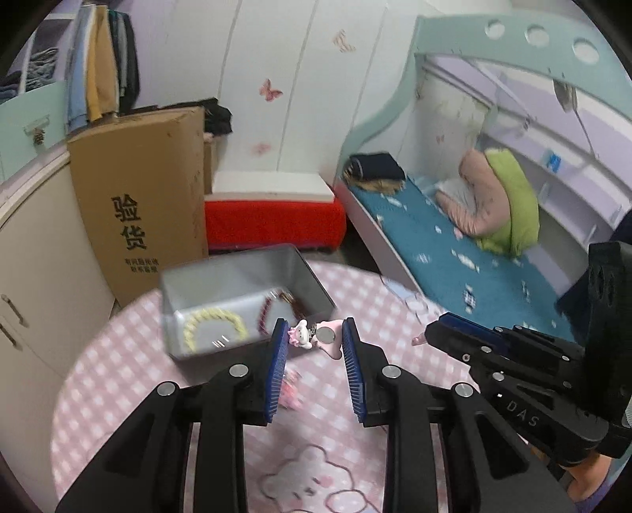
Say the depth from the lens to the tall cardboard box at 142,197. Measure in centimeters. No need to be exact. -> 61
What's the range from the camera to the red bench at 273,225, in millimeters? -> 1266
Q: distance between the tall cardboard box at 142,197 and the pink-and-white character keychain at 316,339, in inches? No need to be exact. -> 31
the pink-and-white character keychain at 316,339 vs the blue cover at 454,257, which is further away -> blue cover
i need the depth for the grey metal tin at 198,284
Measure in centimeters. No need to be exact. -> 23
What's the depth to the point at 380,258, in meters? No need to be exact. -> 1.10
